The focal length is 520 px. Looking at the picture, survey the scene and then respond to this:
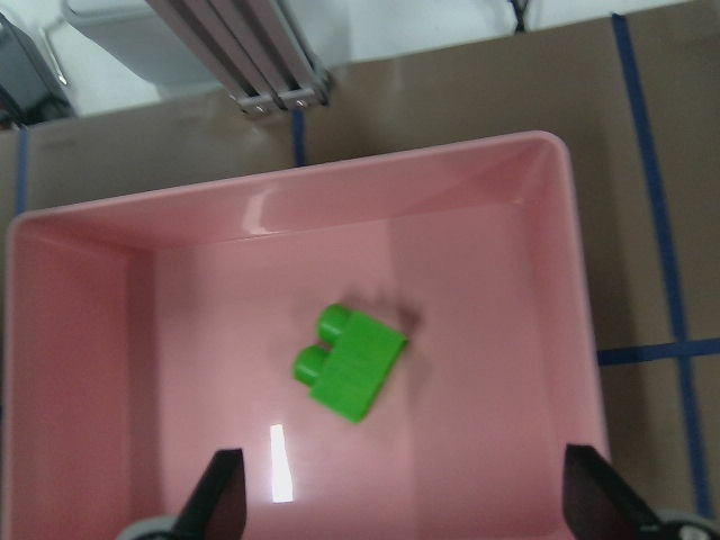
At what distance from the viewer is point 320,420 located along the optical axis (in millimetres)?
372

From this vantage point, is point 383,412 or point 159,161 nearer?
point 383,412

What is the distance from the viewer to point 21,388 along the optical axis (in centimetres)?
31.2

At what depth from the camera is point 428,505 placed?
0.352 m

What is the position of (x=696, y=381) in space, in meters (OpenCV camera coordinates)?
(0.213, 0.071, 0.332)

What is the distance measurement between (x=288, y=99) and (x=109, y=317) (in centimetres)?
21.1

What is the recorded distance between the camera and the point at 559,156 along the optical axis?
27.5 centimetres

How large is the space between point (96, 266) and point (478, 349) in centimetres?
28.2

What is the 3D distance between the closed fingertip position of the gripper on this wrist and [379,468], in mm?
216

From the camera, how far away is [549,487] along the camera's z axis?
340mm

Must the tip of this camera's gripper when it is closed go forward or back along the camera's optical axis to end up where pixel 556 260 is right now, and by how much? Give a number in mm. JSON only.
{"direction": "forward", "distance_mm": 141}

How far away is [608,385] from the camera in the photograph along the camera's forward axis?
0.341 metres

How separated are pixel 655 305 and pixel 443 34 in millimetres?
264

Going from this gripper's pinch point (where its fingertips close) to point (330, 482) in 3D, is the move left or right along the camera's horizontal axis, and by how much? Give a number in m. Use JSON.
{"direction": "left", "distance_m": 0.034}

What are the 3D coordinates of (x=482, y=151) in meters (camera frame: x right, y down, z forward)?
(0.063, -0.062, 0.275)

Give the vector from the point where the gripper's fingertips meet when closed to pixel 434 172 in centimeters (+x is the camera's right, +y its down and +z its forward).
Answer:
(2.9, -11.3, 13.7)

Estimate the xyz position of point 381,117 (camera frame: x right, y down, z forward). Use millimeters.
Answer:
(15, -114, 391)

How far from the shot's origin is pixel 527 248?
35.9cm

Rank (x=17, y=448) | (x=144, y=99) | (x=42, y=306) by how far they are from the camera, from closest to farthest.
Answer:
(x=17, y=448), (x=42, y=306), (x=144, y=99)

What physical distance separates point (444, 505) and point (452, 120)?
0.880 ft

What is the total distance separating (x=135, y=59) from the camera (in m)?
0.451

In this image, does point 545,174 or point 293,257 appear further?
point 293,257

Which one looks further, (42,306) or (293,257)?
(293,257)

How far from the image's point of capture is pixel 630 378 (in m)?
0.339

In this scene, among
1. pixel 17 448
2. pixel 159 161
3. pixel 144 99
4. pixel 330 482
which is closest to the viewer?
pixel 17 448

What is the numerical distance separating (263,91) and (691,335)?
13.11 inches

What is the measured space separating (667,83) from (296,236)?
0.917 feet
